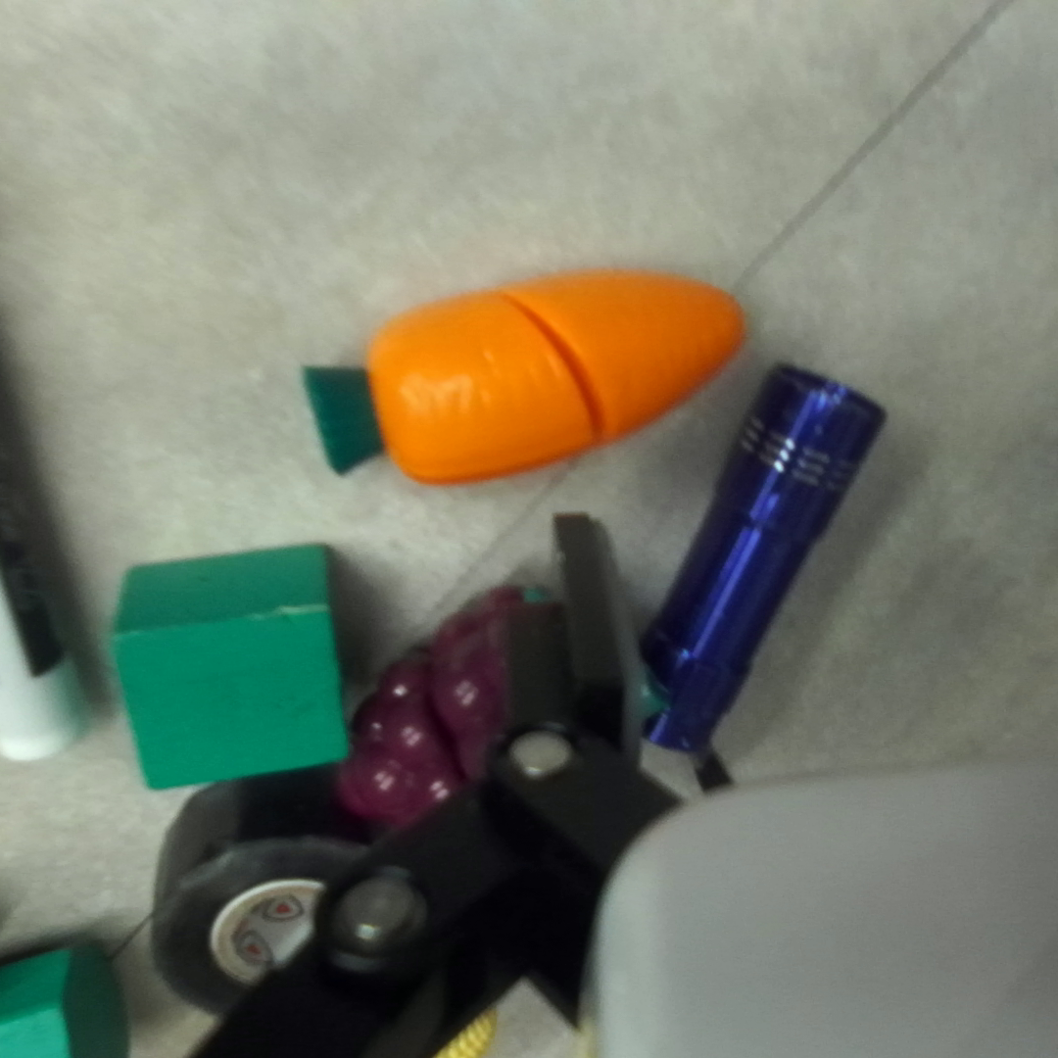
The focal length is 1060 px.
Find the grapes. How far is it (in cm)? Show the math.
Pixel: (430, 716)
Endpoints: (382, 822), (491, 589)
Size in pixels = sqrt((491 - 382)^2 + (822 - 589)^2) = 257 px
Real size: about 5.3 cm
Depth = focal length * real size / size in pixels = 1060 * 5.3 / 257 = 21.9 cm
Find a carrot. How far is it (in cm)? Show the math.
Pixel: (486, 392)
Endpoints: (319, 426), (741, 320)
Size in pixels = sqrt((741 - 319)^2 + (426 - 320)^2) = 435 px
Real size: about 7.7 cm
Depth = focal length * real size / size in pixels = 1060 * 7.7 / 435 = 18.8 cm
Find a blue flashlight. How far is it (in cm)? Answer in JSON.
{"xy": [773, 530], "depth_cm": 21.1}
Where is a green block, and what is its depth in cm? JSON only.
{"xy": [231, 665], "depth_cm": 19.6}
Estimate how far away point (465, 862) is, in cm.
10.1
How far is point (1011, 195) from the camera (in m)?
0.210
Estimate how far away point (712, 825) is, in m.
0.079
